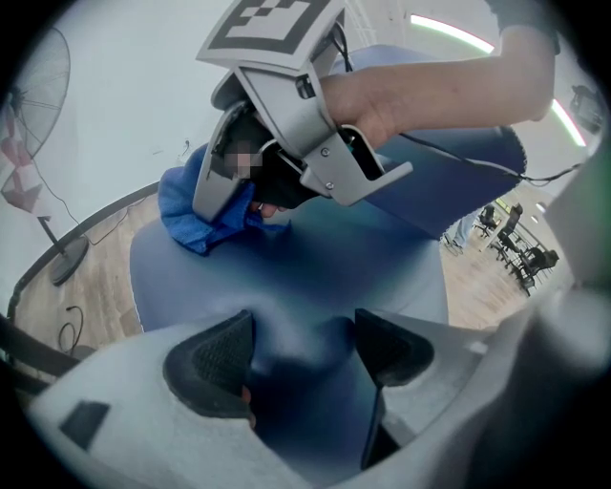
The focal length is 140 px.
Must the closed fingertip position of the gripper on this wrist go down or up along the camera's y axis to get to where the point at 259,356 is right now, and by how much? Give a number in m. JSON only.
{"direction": "down", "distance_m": 0.025}

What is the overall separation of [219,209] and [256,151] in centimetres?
6.3

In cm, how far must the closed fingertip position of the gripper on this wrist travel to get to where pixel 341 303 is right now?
2.5

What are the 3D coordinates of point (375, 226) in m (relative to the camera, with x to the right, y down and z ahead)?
(0.113, -0.022, 0.222)

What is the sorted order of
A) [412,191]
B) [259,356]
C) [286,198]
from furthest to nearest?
1. [412,191]
2. [286,198]
3. [259,356]

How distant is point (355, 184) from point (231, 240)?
0.431 ft

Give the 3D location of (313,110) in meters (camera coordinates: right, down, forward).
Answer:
(0.004, -0.079, 0.070)

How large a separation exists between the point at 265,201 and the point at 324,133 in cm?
8.5

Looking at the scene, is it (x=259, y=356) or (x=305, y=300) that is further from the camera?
(x=305, y=300)

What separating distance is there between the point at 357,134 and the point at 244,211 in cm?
12.1

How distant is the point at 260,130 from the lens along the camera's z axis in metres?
0.09

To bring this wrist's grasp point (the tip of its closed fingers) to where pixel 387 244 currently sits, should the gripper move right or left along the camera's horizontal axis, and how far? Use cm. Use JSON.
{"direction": "right", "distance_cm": 11.1}

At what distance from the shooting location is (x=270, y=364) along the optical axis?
7.7 cm

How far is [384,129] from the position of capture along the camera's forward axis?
0.10m

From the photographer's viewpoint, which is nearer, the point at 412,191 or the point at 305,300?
the point at 305,300

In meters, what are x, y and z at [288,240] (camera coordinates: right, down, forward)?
(-0.020, 0.000, 0.162)

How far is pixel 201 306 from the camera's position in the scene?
90mm

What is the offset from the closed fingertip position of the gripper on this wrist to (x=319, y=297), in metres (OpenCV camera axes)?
(0.003, -0.003, 0.010)

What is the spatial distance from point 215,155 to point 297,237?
0.383ft

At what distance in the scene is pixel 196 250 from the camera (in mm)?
120

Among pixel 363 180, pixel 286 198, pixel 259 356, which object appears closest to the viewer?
pixel 259 356

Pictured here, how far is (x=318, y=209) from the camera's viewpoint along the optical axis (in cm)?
22.2

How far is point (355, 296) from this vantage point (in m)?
0.13

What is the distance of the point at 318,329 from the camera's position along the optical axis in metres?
0.10

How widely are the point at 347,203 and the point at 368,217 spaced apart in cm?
14.5

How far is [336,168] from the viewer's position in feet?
0.34
